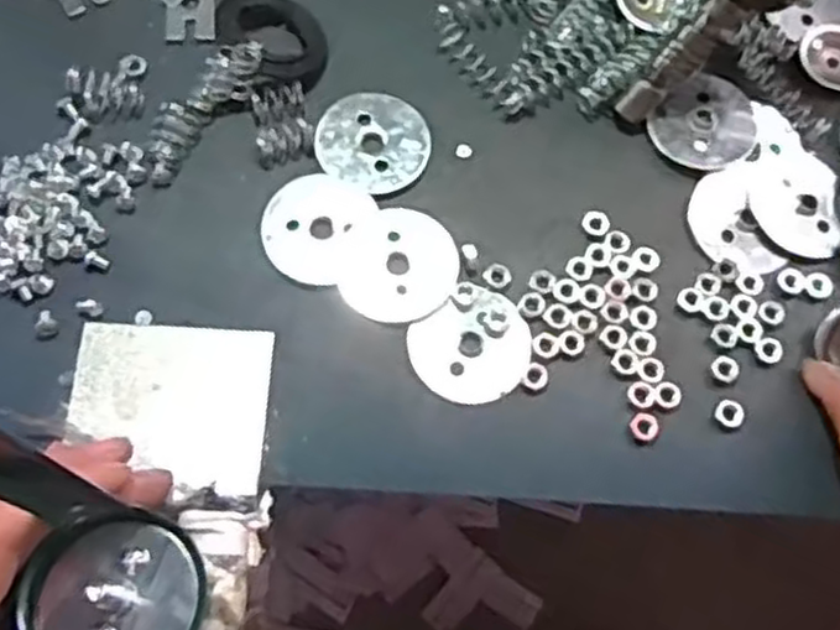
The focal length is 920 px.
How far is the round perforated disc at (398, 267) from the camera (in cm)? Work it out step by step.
Edge pixels: (341, 270), (461, 270)
Real size: about 4.7 cm
Size in pixels = 461 - 341 = 120 px
Distance = focal length * real size / size in pixels = 920 * 4.7 / 120 = 36.0 cm
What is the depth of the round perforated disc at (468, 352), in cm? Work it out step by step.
Edge pixels: (422, 384), (518, 308)
Real size: about 4.7 cm
Size in pixels = sqrt((518 - 422)^2 + (384 - 308)^2) = 122 px
Distance = focal length * real size / size in pixels = 920 * 4.7 / 122 = 35.4 cm
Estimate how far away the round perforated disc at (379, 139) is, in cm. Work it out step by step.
Edge pixels: (312, 146), (432, 146)
Real size: about 4.9 cm
Size in pixels = 432 - 312 = 120 px
Distance = focal length * real size / size in pixels = 920 * 4.9 / 120 = 37.6 cm
